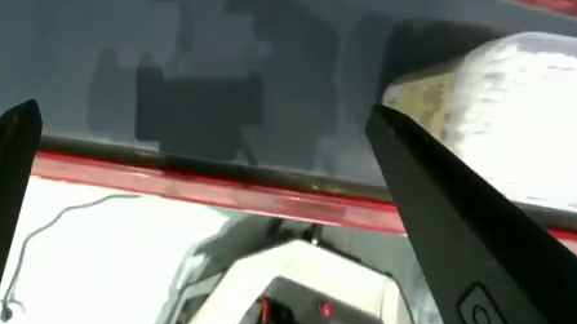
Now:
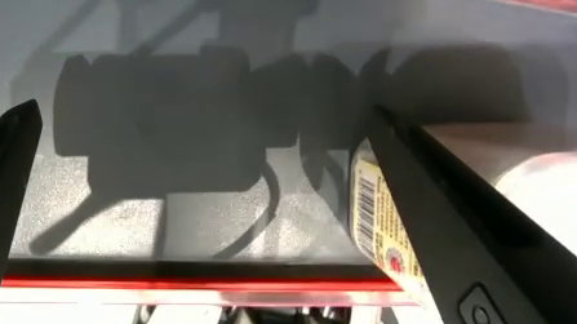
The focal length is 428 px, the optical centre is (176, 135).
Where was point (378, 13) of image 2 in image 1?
[423, 7]
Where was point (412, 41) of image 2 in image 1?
[447, 30]
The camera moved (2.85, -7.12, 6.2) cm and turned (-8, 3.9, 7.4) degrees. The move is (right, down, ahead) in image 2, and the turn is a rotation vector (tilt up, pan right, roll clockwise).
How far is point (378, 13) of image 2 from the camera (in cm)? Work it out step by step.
In image 1: (423, 7)
Lens distortion: small
With the camera's turn undone = (423, 7) rotated by (8, -3.9, -7.4) degrees = (376, -86)
Disparity in y = -86 - 13 = -99 px
Pixels from centre = -86 - 135 = -221 px
Depth = (focal length × move down - pixels from centre × move ahead) / disparity = (428 × (-7.12) - (-221) × 6.2) / (-99) = (-3047.36 - (-1370.2)) / (-99) = -1677.16 / (-99) = 16.9 cm
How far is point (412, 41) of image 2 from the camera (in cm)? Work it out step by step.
In image 1: (447, 30)
Lens distortion: small
With the camera's turn undone = (447, 30) rotated by (8, -3.9, -7.4) degrees = (401, -64)
Disparity in y = -64 - 41 = -105 px
Pixels from centre = -64 - 135 = -199 px
Depth = (focal length × move down - pixels from centre × move ahead) / disparity = (428 × (-7.12) - (-199) × 6.2) / (-105) = (-3047.36 - (-1233.8)) / (-105) = -1813.56 / (-105) = 17.3 cm
